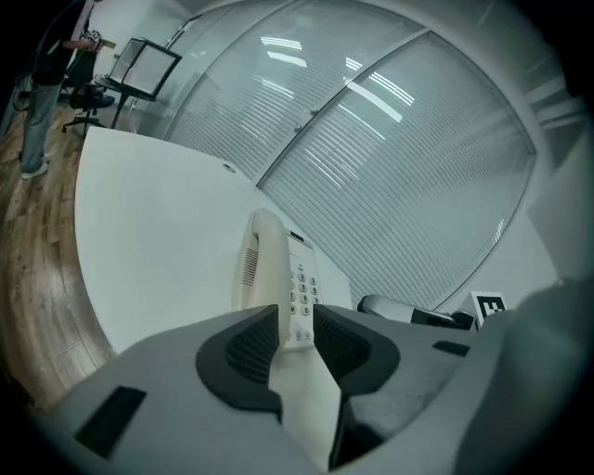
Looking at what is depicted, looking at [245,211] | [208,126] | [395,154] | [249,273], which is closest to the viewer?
[249,273]

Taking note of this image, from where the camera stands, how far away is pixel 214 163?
472mm

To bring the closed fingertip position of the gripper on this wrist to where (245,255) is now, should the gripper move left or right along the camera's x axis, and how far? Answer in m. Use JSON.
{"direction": "left", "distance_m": 0.077}

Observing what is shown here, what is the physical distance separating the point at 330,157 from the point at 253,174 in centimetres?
36.8

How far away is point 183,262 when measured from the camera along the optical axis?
0.159 metres

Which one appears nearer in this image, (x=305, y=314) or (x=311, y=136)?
(x=305, y=314)

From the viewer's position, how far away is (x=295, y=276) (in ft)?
0.736

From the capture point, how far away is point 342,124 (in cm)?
50.7

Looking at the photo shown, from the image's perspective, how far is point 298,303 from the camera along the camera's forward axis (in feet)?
0.644

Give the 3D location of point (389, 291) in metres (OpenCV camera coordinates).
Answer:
(0.439, 0.264, 0.577)

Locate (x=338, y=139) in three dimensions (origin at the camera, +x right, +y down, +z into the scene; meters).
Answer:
(0.178, -0.426, 0.528)

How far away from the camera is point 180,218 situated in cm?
20.2

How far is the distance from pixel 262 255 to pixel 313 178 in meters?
0.524

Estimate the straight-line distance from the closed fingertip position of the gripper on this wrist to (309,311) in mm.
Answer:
113

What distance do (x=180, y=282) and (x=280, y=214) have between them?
479 mm

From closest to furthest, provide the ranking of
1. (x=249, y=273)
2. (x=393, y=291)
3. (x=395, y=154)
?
(x=249, y=273) < (x=395, y=154) < (x=393, y=291)

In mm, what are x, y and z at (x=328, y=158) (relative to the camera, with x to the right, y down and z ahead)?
(133, -344, 557)

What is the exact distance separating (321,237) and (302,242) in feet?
1.145

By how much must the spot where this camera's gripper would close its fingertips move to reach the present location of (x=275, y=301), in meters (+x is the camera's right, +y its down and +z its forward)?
(-0.031, 0.013, 0.027)

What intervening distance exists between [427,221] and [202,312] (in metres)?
0.784

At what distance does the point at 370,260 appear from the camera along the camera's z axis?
1.913 ft

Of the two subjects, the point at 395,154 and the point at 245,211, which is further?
the point at 395,154

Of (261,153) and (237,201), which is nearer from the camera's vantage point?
(237,201)

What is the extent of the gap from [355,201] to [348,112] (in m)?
0.417

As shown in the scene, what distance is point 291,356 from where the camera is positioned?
168mm

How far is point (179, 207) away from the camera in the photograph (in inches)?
8.42

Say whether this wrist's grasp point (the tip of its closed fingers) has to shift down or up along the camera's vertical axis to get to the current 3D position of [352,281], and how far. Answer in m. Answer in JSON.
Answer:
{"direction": "down", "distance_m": 0.158}
